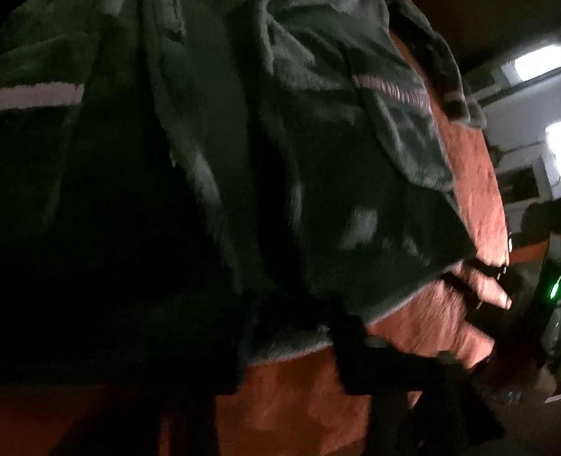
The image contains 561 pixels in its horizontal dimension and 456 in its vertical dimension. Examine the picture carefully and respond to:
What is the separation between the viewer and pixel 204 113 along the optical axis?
0.127m

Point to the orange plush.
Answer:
(294, 419)

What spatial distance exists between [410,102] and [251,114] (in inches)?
7.13

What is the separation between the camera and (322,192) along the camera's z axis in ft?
0.501

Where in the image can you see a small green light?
(555, 290)

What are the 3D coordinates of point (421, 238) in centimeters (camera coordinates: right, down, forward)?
(12.2, 0.9, 18.6)

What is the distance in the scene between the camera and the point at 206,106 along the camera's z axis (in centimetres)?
12.7

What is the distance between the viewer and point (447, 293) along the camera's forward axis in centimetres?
21.8

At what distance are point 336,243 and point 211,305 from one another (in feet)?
0.276

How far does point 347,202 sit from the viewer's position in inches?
6.17

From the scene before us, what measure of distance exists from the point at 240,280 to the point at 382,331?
0.406 ft

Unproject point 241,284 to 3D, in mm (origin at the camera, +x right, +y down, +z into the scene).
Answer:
(-20, 29, 122)

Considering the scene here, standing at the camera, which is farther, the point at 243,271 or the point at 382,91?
the point at 382,91

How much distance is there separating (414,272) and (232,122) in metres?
0.174

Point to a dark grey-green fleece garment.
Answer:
(254, 142)

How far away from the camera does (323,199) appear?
0.500 feet

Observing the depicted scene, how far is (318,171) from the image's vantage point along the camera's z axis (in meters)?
0.153

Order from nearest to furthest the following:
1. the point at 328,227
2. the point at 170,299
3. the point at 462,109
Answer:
the point at 170,299 → the point at 328,227 → the point at 462,109

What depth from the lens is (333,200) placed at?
15.4cm

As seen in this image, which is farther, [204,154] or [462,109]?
[462,109]
